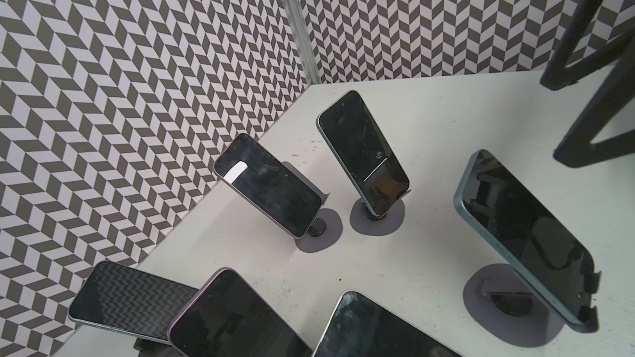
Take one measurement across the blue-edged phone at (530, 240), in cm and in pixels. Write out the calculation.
True size ≈ 15.0 cm
Opposite edges: (464, 173), (590, 300)
Size in the image = √((590 − 464)² + (300 − 173)²) = 179 px
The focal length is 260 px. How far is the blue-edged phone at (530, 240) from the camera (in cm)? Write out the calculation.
Distance = focal length × true size ÷ size in the image = 260 × 15.0 ÷ 179 = 21.8 cm
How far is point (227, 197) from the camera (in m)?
0.59
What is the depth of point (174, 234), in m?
0.57
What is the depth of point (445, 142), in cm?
46.9
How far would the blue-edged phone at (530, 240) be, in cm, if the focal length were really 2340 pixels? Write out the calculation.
Distance = focal length × true size ÷ size in the image = 2340 × 15.0 ÷ 179 = 196.1 cm
